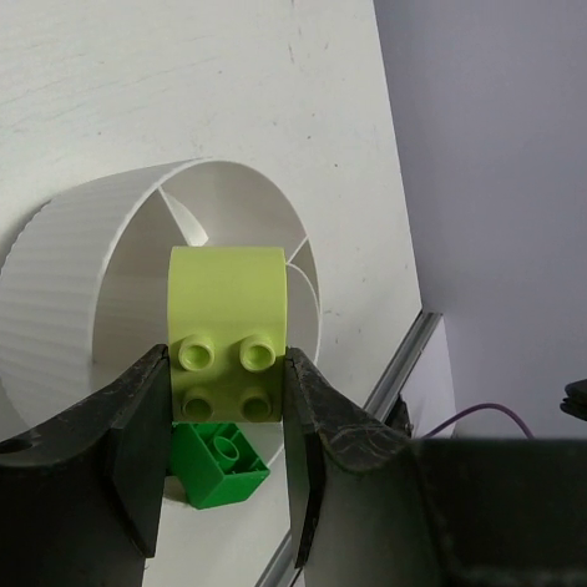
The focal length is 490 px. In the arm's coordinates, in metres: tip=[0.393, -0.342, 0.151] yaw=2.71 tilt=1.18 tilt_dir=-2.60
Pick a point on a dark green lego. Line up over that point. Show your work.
Dark green lego: at (221, 470)
Where the gripper would land: (9, 336)
Offset right in the picture ≈ 0.027 m
Offset up in the picture ≈ -0.047 m
Picture right, in the arm's axes = (cos(yaw), sin(yaw)) = (cos(2.71), sin(2.71)) = (-0.908, 0.418)
Picture up, in the arm's axes = (-sin(yaw), cos(yaw)) = (-0.418, -0.908)
Move = offset right · picture right + offset up · picture up = 0.027 · (-0.908, 0.418) + (-0.047) · (-0.418, -0.908) = (-0.005, 0.054) m
Target = tip + move = (0.393, -0.342) + (-0.005, 0.054) = (0.388, -0.288) m
Distance to move = √((-0.005)² + 0.054²) = 0.054 m
Lined up already (within 0.02 m)? 0.054 ≥ 0.02, so no
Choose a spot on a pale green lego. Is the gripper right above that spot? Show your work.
Pale green lego: at (226, 295)
Where the gripper would land: (9, 336)
Offset right in the picture ≈ -0.015 m (measured parallel to the ground, though from here the point appears right of the landing spot)
Offset up in the picture ≈ 0.020 m
Picture right, in the arm's axes = (cos(yaw), sin(yaw)) = (cos(2.71), sin(2.71)) = (-0.908, 0.418)
Picture up, in the arm's axes = (-sin(yaw), cos(yaw)) = (-0.418, -0.908)
Move = offset right · picture right + offset up · picture up = -0.015 · (-0.908, 0.418) + 0.020 · (-0.418, -0.908) = (0.005, -0.024) m
Target = tip + move = (0.393, -0.342) + (0.005, -0.024) = (0.398, -0.366) m
Distance to move = √(0.005² + (-0.024)²) = 0.025 m
Lined up (within 0.02 m)? 0.025 ≥ 0.02, so no
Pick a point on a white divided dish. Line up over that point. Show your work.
White divided dish: at (79, 308)
Where the gripper would land: (9, 336)
Offset right in the picture ≈ -0.021 m (measured parallel to the ground, though from here the point appears right of the landing spot)
Offset up in the picture ≈ 0.016 m
Picture right, in the arm's axes = (cos(yaw), sin(yaw)) = (cos(2.71), sin(2.71)) = (-0.908, 0.418)
Picture up, in the arm's axes = (-sin(yaw), cos(yaw)) = (-0.418, -0.908)
Move = offset right · picture right + offset up · picture up = -0.021 · (-0.908, 0.418) + 0.016 · (-0.418, -0.908) = (0.012, -0.023) m
Target = tip + move = (0.393, -0.342) + (0.012, -0.023) = (0.405, -0.365) m
Distance to move = √(0.012² + (-0.023)²) = 0.026 m
Lined up already (within 0.02 m)? 0.026 ≥ 0.02, so no
